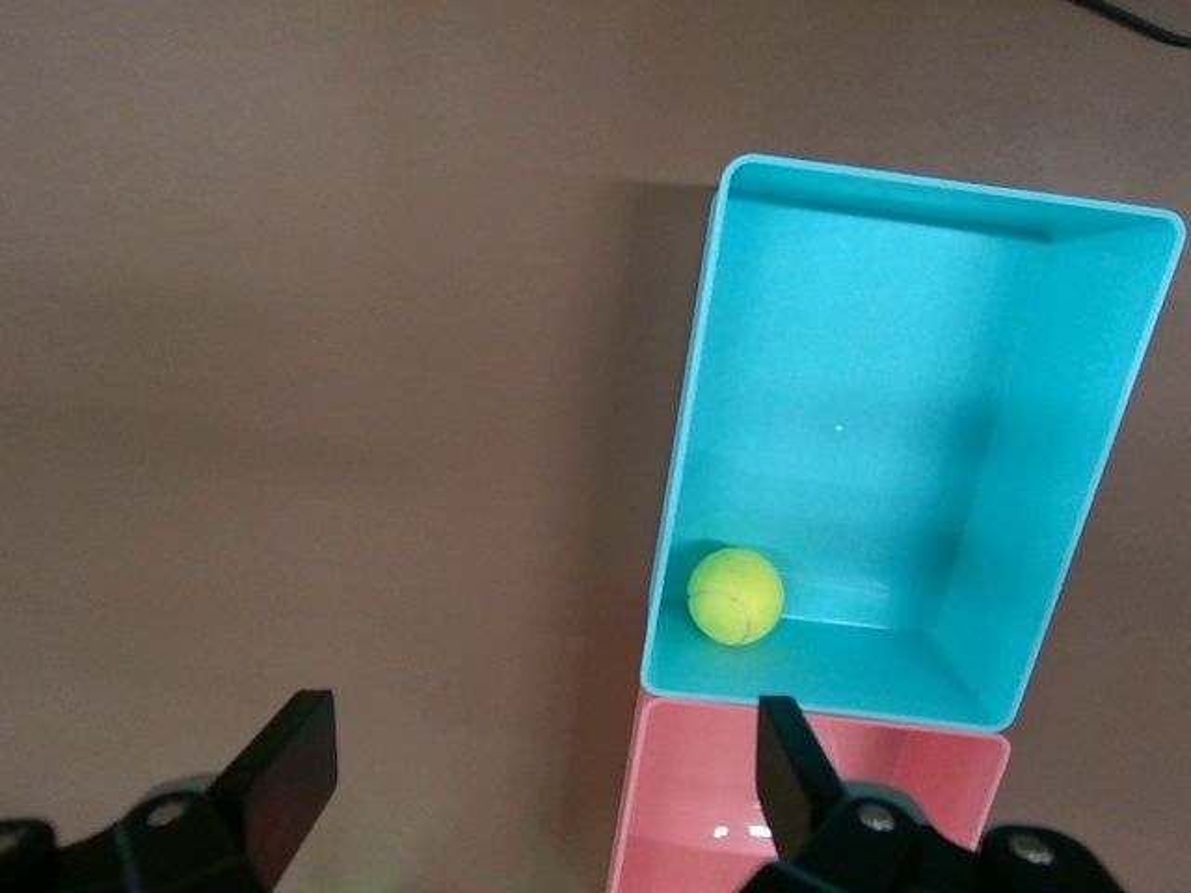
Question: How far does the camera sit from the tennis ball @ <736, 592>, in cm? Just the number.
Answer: 47.8

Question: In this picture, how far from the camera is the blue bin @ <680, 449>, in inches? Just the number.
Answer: 16.3

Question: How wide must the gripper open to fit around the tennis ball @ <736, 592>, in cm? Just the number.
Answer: 6.4

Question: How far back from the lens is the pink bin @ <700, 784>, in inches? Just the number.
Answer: 22.9

